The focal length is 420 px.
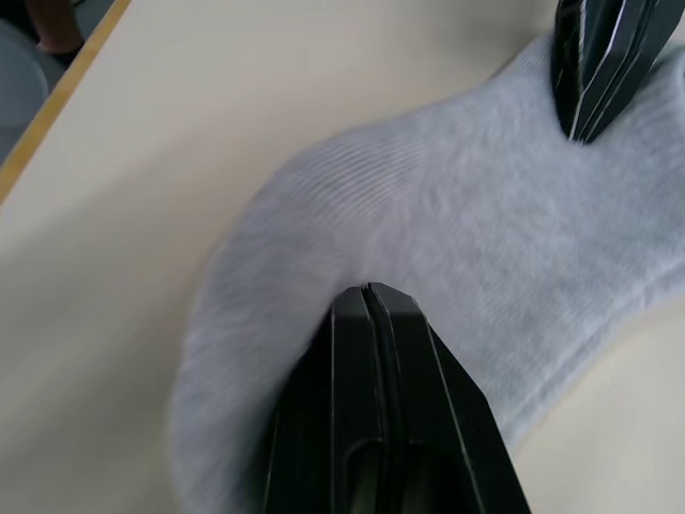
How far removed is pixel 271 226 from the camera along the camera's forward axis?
79 mm

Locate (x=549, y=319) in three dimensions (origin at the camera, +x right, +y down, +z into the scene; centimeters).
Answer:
(5.0, 1.6, 10.0)

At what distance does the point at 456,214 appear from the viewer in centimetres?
10.3

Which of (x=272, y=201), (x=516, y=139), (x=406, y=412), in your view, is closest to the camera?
(x=406, y=412)

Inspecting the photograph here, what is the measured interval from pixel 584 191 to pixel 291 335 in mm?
96

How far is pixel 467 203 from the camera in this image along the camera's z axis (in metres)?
0.104

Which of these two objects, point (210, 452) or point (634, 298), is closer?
point (210, 452)

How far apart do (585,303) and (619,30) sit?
76 mm

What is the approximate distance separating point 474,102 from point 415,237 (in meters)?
0.047

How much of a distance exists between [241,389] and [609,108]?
0.123 meters

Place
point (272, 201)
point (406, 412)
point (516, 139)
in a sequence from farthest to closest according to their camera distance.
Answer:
point (516, 139)
point (272, 201)
point (406, 412)

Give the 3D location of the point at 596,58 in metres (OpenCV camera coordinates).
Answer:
(0.070, -0.054, 0.113)

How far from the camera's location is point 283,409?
6.1 cm

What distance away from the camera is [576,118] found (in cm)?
11.8

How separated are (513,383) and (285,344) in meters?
0.055

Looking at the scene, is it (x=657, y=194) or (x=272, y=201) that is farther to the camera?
(x=657, y=194)

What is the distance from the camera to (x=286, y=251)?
0.077 metres

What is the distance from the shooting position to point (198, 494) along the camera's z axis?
6.2cm

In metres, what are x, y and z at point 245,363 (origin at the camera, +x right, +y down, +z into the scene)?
(-0.016, 0.018, 0.067)

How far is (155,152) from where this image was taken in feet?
0.344

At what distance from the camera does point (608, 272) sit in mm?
108

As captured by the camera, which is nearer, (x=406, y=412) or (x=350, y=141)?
(x=406, y=412)

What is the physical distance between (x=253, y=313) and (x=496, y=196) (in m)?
0.071
